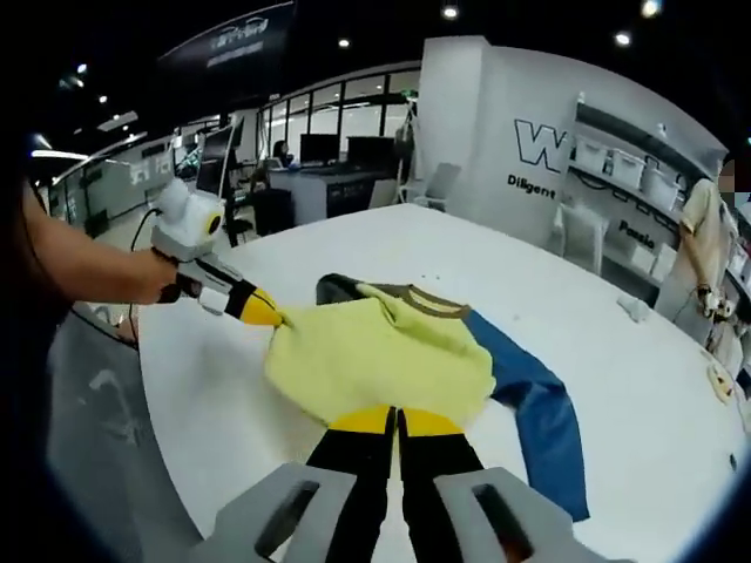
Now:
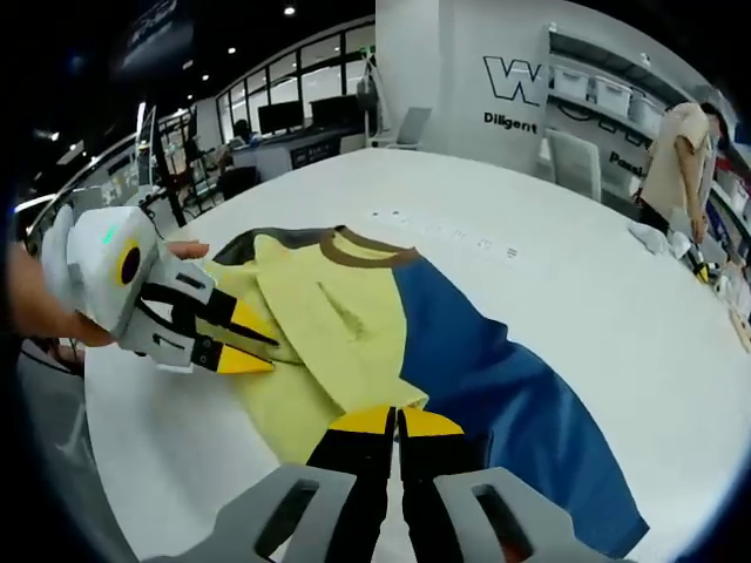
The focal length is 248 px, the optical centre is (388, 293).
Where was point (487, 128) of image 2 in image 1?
[509, 190]
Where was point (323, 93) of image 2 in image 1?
[360, 129]
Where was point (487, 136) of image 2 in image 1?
[509, 198]
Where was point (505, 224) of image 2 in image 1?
[515, 295]
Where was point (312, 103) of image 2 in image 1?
[349, 138]
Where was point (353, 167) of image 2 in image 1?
[398, 224]
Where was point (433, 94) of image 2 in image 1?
[465, 152]
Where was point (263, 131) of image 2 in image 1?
[302, 159]
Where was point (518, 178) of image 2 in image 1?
[530, 252]
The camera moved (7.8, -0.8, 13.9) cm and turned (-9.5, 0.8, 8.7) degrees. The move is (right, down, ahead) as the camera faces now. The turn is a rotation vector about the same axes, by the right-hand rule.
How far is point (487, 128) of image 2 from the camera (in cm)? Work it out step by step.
In image 1: (509, 190)
Lens distortion: too large to triangulate
Estimated depth ~ 186.0 cm
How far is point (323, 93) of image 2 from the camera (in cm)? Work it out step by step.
In image 1: (360, 129)
Lens distortion: too large to triangulate
Estimated depth ~ 286.4 cm
